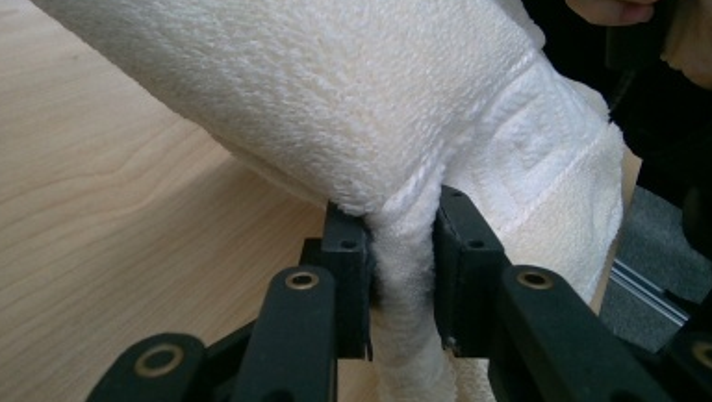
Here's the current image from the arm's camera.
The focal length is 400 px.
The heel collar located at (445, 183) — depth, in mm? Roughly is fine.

can't see any heel collar

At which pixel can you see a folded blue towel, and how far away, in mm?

not in this picture

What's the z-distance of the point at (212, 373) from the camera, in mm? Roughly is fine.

61

